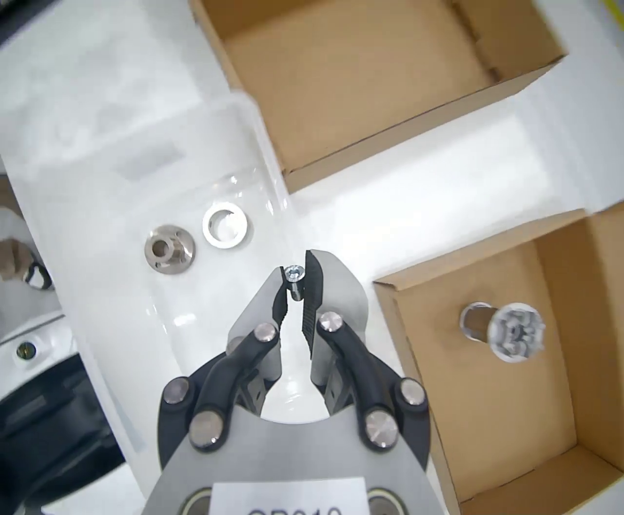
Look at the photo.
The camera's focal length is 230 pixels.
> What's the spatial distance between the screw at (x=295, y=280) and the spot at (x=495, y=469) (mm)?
That's roughly 391 mm.
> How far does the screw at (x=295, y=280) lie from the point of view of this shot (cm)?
Roughly 11.4 cm from the viewpoint.
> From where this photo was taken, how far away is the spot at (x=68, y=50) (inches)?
I'd say 10.2 in.
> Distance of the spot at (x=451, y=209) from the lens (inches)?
About 10.6 in.
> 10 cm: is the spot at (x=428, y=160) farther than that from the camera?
yep
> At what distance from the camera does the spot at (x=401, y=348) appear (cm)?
23.7 cm or so.
